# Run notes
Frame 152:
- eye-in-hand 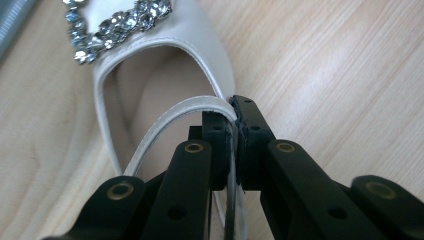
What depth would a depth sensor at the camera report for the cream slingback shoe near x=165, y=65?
147 mm
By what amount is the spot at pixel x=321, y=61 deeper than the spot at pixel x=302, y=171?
77 mm
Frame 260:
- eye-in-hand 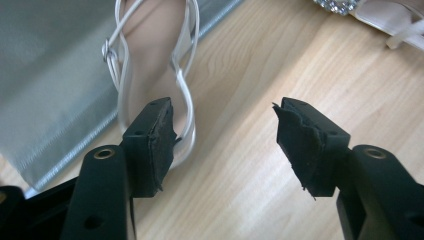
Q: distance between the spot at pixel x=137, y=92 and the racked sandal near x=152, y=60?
36 mm
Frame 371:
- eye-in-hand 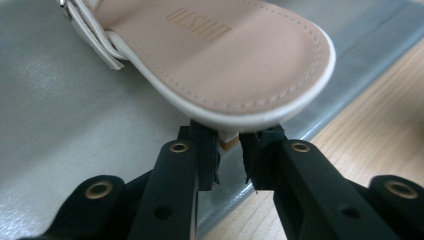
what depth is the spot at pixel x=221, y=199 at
137 mm
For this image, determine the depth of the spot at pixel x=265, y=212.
135 mm
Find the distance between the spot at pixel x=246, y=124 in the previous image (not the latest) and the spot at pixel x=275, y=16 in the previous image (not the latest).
126 mm
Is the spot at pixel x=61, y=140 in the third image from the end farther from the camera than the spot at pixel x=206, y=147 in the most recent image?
yes
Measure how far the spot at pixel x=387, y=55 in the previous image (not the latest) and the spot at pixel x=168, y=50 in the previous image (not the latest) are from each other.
237 mm
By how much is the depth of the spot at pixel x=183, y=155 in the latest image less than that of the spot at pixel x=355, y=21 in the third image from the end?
67 mm
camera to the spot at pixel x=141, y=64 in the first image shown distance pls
147 mm
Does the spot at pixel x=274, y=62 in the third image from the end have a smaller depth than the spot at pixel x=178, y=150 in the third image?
no
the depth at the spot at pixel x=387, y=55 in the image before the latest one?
236 mm
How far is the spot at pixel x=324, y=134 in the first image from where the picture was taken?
146 mm
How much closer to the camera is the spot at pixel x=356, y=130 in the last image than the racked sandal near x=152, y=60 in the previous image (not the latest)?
72 mm
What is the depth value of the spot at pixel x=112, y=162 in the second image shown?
69 mm
